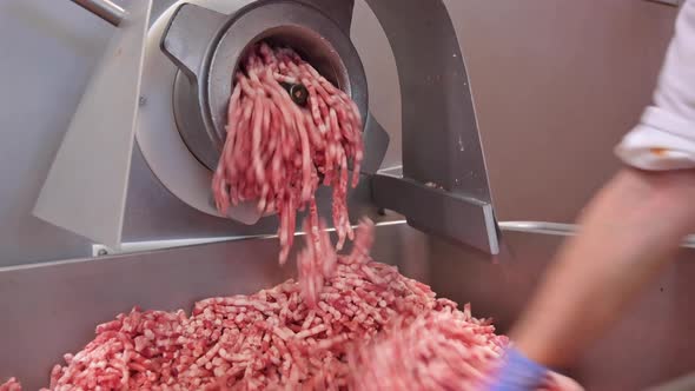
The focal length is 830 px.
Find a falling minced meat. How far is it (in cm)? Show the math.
Position in the image: (288, 141)
Opposite edges: (273, 47), (285, 259)
Size in pixels = √((285 - 273)² + (259 - 47)²) = 212 px
Physical size ≈ 26.7 cm
Distance = focal length · physical size / size in pixels = 830 · 26.7 / 212 = 104.5 cm
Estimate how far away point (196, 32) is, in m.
0.992
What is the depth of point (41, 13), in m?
1.059
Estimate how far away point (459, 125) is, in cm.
111.2
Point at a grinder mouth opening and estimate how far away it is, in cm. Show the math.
Position in the image: (305, 51)
Opposite edges: (257, 35), (346, 67)
Size in pixels = √((346 - 257)² + (67 - 35)²) = 95 px
Physical size ≈ 12.6 cm
Distance = focal length · physical size / size in pixels = 830 · 12.6 / 95 = 110.1 cm
